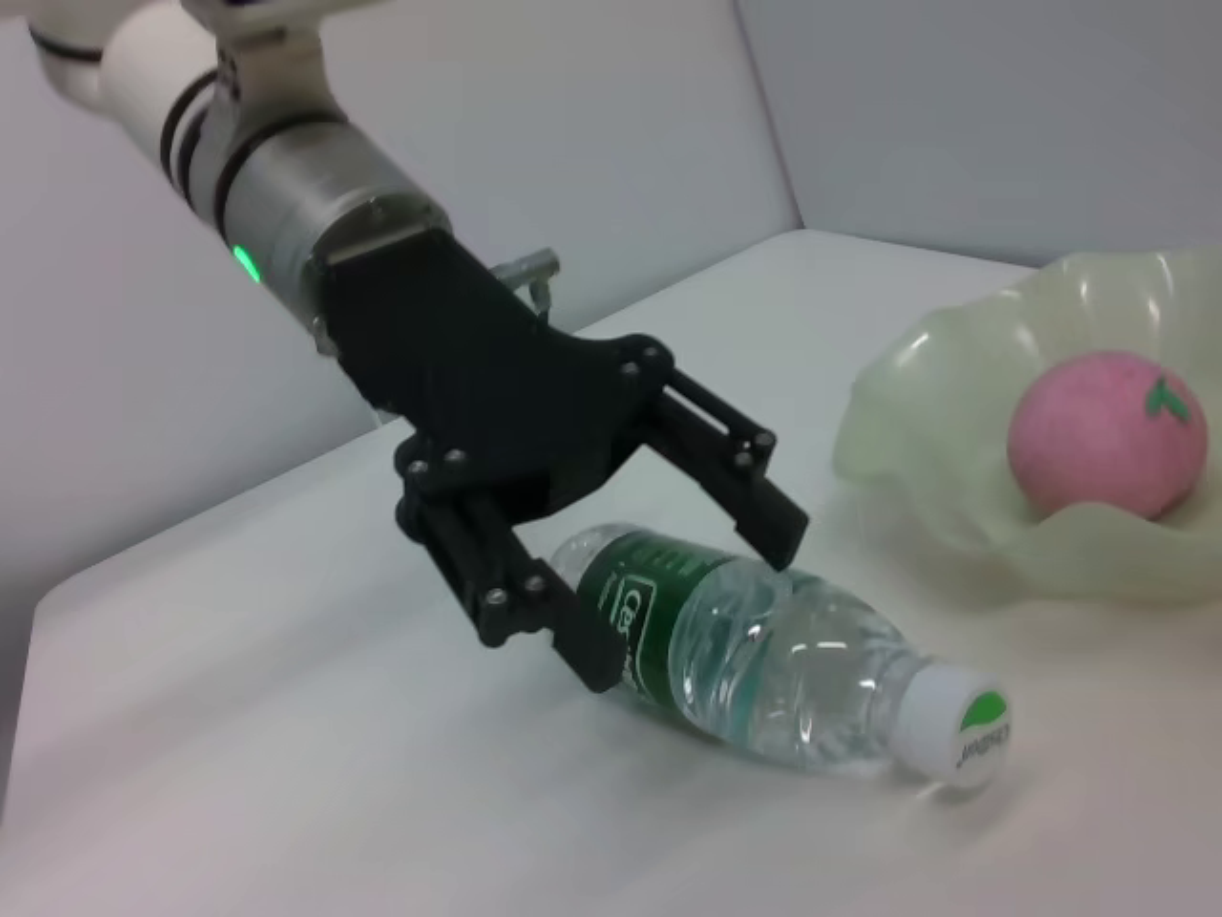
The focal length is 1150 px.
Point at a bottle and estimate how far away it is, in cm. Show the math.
Pixel: (778, 663)
Edges: (740, 748), (813, 577)
Apparent span = sqrt((813 - 740)^2 + (748 - 577)^2) = 186 px
Actual span ≈ 5.7 cm
Depth = focal length * actual span / apparent span = 1150 * 5.7 / 186 = 35.2 cm
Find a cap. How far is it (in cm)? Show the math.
Pixel: (951, 721)
Edges: (935, 780), (971, 671)
Apparent span = sqrt((971 - 935)^2 + (780 - 671)^2) = 115 px
Actual span ≈ 3.1 cm
Depth = focal length * actual span / apparent span = 1150 * 3.1 / 115 = 31.0 cm
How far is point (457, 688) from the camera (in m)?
0.48
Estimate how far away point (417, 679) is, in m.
0.50
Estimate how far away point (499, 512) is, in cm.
30.3
